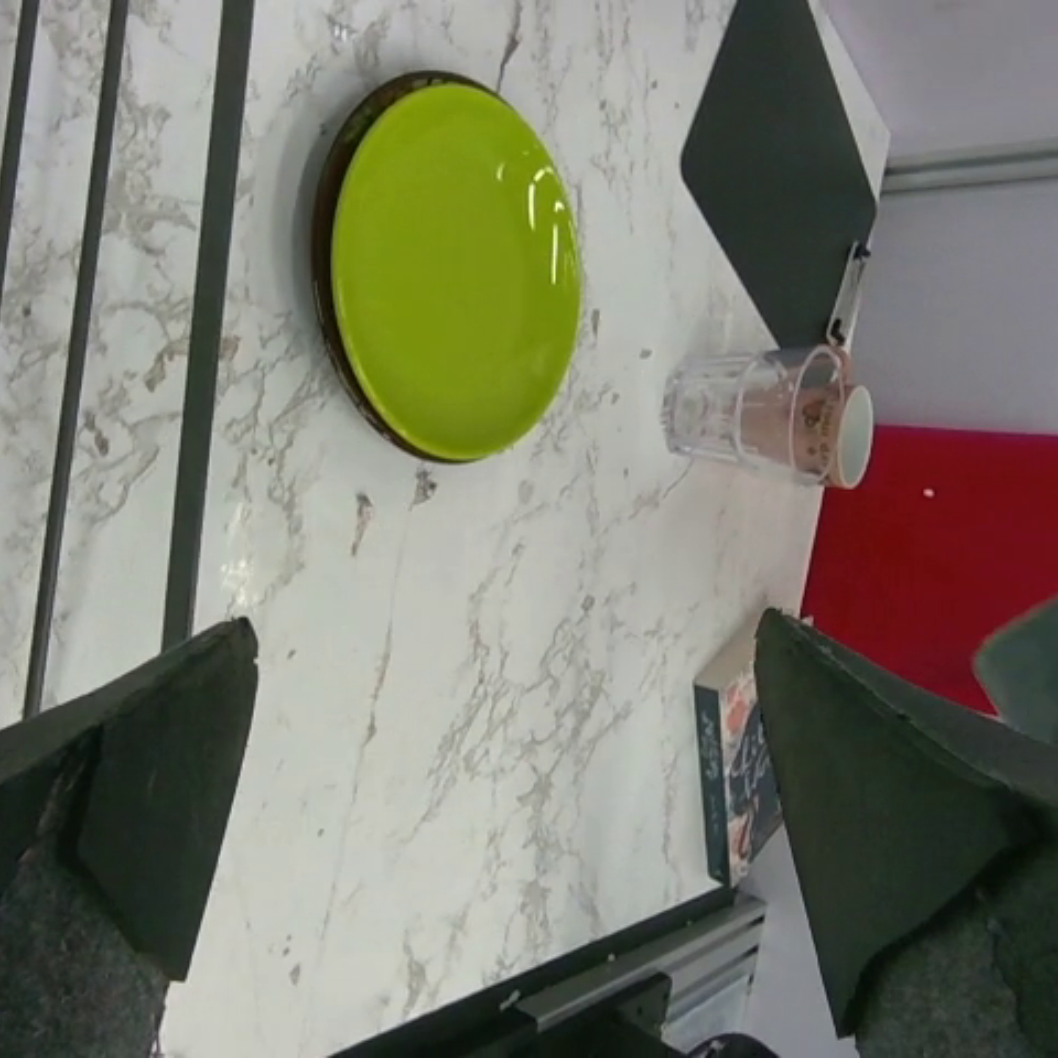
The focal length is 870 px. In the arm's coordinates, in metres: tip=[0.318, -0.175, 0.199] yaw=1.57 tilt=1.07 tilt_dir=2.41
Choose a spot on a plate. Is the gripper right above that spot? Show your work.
Plate: at (452, 247)
Spot straight below the gripper: (37, 531)
Offset right in the image: about 0.172 m
Offset up in the image: about 0.103 m
Image right, in the arm's axes = (cos(yaw), sin(yaw)) = (cos(1.57), sin(1.57)) = (0.001, 1.000)
Image up, in the arm's axes = (-sin(yaw), cos(yaw)) = (-1.000, 0.001)
Move = offset right * image right + offset up * image up = 0.172 * (0.001, 1.000) + 0.103 * (-1.000, 0.001) = (-0.103, 0.172) m
New position = tip + move = (0.318, -0.175) + (-0.103, 0.172) = (0.215, -0.003) m
Length of the move = sqrt((-0.103)^2 + 0.172^2) = 0.200 m
Lined up (within 0.02 m)? 0.200 >= 0.02, so no
